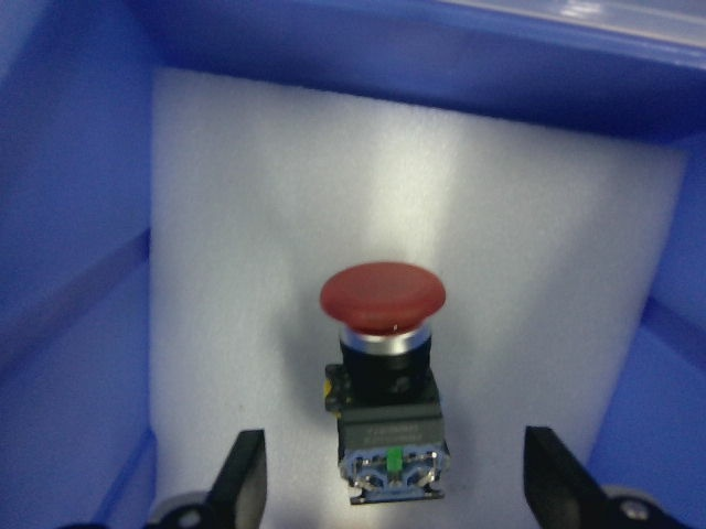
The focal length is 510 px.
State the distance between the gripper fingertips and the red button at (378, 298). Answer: 0.048 metres.
